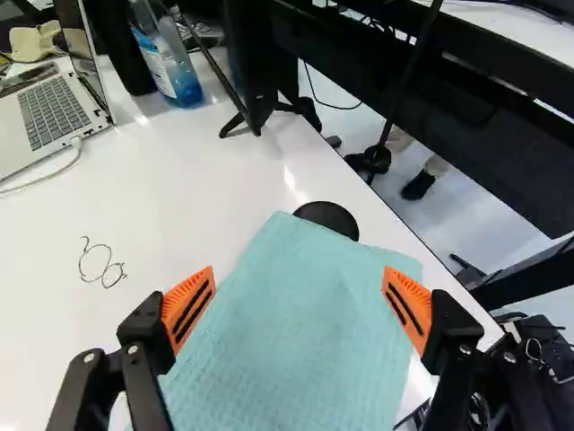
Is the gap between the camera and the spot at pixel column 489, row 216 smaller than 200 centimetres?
Yes
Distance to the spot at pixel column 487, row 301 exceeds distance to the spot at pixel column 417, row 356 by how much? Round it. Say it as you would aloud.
Thirty-two centimetres
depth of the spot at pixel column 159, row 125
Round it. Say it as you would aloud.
Thirty-nine centimetres
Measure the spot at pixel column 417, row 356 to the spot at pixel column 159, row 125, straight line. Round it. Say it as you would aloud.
Fifty-one centimetres
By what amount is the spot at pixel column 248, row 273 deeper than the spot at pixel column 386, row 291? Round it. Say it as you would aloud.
Six centimetres
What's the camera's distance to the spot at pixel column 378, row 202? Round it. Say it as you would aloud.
Twenty-nine centimetres
